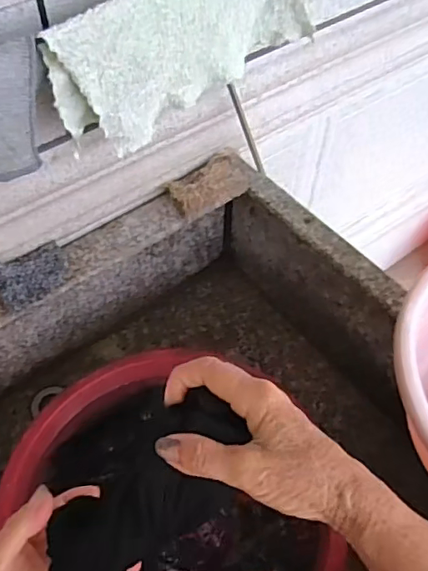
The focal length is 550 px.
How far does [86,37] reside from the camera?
0.468 metres

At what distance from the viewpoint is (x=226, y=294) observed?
36.14 inches

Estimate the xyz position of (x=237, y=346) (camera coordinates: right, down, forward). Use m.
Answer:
(0.036, 0.095, 0.859)

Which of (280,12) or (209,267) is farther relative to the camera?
(209,267)

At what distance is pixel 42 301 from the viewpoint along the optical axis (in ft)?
2.158

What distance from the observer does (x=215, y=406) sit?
33.5 centimetres

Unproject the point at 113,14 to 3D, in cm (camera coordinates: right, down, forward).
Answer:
(-8.7, -23.2, 47.2)

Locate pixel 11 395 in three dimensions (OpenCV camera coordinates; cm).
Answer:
(-29.8, 16.2, 79.8)

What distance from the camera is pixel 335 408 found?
31.54 inches

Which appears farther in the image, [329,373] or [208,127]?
[329,373]

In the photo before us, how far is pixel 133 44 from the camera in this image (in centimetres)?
50.2

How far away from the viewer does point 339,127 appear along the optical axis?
0.928 m

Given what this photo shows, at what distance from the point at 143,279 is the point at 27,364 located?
0.212m

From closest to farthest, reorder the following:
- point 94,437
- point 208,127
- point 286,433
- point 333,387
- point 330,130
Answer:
point 286,433 < point 94,437 < point 208,127 < point 333,387 < point 330,130

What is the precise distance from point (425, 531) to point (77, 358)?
2.089 feet

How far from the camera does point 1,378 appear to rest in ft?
2.556

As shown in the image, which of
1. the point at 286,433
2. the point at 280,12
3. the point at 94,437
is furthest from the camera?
the point at 94,437

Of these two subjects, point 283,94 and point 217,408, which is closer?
point 217,408

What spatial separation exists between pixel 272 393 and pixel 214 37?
1.280 feet

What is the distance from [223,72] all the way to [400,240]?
1.057 metres

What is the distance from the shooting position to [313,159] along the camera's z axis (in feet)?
3.123

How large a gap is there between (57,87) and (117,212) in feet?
0.819

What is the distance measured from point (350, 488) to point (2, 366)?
1.955 feet
